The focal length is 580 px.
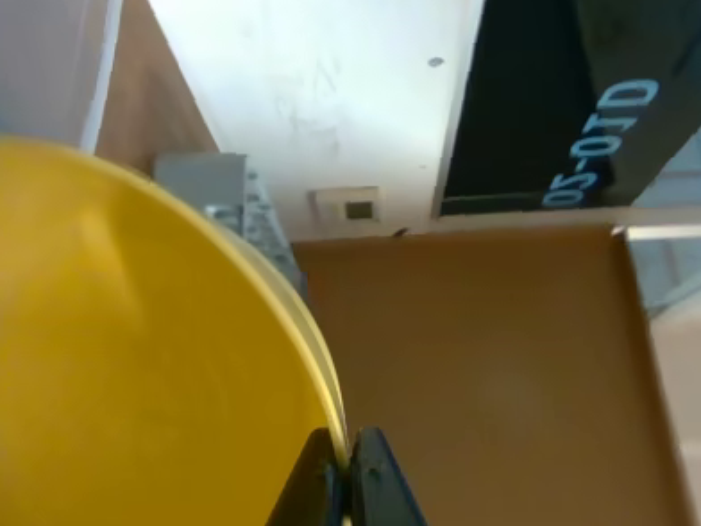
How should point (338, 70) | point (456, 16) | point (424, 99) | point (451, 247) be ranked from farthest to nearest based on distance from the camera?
point (451, 247), point (424, 99), point (338, 70), point (456, 16)

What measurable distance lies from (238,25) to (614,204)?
884mm

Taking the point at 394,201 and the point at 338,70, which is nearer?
the point at 338,70

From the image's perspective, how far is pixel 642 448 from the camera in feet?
3.658

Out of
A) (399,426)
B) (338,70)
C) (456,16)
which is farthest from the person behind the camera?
(399,426)

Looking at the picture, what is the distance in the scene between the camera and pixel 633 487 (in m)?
1.091

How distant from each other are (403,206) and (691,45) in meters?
0.553

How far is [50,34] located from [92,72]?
33 mm

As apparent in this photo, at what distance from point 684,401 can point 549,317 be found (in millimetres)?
633

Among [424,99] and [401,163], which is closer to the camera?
[424,99]

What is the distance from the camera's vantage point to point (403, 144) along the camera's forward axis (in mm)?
947

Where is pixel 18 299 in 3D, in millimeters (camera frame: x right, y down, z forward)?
(-77, 8, 134)

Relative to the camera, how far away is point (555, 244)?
125.8 cm

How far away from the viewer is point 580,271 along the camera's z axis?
1237mm

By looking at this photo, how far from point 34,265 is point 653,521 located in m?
1.231

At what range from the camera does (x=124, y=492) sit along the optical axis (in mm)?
143

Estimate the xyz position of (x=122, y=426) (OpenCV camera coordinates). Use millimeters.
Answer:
(-55, 40, 142)

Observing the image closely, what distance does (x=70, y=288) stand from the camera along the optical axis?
0.438 feet

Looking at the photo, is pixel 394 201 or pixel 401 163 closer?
pixel 401 163

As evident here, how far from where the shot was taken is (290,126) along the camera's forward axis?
2.892 feet

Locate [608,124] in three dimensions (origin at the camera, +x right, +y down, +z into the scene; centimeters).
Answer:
(42.2, -22.6, 93.8)

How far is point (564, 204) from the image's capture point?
1.198 m

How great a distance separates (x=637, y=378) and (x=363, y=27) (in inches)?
35.00
